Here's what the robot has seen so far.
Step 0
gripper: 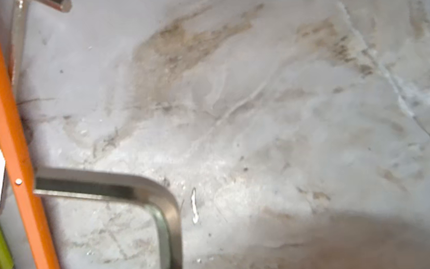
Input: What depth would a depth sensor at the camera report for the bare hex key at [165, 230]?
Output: ~8.6 cm
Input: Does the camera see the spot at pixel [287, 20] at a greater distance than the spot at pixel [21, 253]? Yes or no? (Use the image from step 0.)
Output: no
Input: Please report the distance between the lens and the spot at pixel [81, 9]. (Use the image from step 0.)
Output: ~13.7 cm
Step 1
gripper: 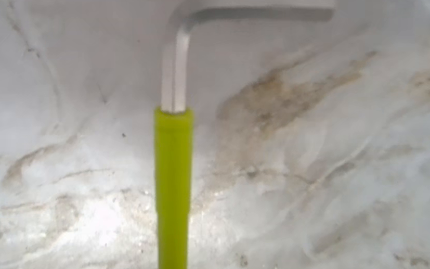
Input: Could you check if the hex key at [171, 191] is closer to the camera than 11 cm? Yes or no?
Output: yes
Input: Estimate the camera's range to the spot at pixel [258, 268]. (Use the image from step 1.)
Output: ~15.0 cm
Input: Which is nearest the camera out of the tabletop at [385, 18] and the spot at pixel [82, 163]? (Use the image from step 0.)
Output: the tabletop at [385, 18]
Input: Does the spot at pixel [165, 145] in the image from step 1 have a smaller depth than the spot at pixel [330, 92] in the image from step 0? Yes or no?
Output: yes
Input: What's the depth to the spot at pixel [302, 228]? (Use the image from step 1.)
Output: ~14.6 cm
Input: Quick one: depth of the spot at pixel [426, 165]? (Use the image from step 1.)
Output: ~14.4 cm
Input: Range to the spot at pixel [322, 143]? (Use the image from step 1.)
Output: ~13.4 cm
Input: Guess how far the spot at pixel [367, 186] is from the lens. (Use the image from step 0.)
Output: ~17.4 cm
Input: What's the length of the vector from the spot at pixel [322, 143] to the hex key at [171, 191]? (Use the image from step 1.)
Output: ~7.6 cm
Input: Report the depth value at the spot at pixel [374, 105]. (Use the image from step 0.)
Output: ~15.7 cm
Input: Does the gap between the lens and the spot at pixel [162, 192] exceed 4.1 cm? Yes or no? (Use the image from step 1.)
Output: yes
